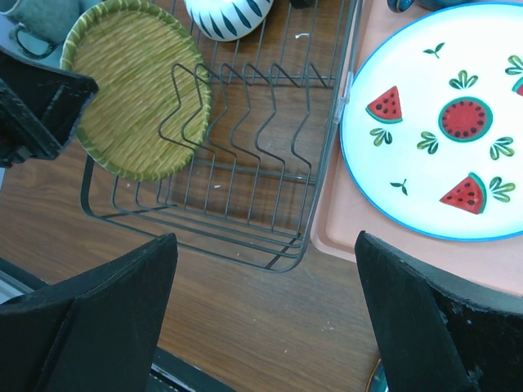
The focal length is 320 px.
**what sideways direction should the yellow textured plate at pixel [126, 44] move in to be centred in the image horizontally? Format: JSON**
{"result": "right"}

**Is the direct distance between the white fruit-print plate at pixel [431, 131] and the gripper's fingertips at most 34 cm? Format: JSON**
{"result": true}

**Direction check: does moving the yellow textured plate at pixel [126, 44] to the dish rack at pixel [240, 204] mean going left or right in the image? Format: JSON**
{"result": "right"}

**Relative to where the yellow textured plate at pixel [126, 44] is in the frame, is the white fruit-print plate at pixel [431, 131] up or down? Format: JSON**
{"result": "down"}

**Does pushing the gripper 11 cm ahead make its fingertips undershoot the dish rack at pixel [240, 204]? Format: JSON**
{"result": true}

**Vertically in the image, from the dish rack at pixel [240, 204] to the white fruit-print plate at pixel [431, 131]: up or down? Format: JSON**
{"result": "up"}

